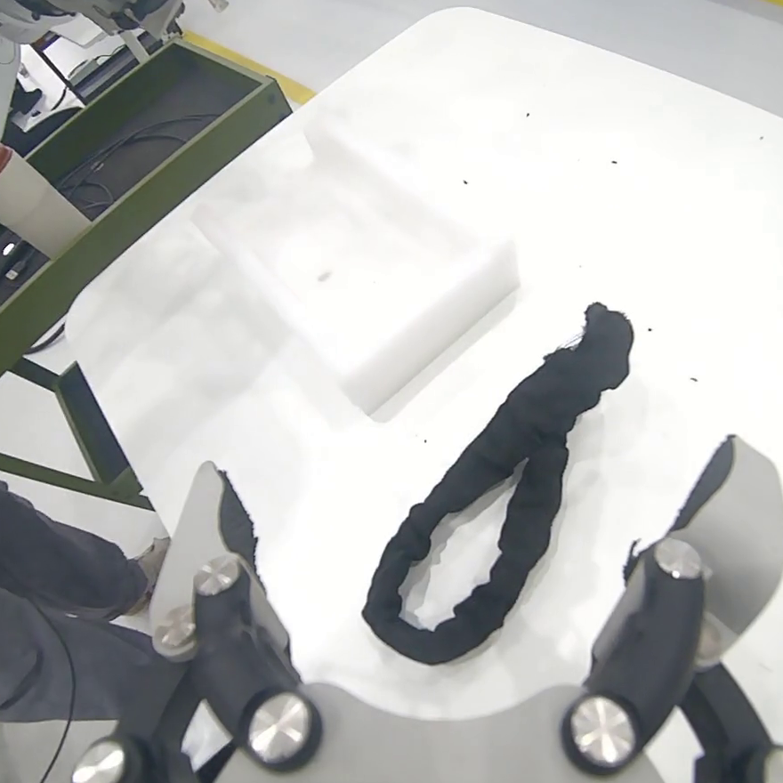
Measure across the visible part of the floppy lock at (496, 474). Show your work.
Actual size ≈ 6.8 cm
Edge pixels: (460, 453), (558, 511)
Apparent size = √((558 − 460)² + (511 − 453)²) = 114 px
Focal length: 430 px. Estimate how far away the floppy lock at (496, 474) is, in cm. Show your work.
Depth = focal length × actual size / apparent size = 430 × 6.8 / 114 = 25.6 cm
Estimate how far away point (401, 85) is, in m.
0.443
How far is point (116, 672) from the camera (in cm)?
82.7
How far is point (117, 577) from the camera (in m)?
1.050
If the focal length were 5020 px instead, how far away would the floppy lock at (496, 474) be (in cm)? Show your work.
Depth = focal length × actual size / apparent size = 5020 × 6.8 / 114 = 299.4 cm
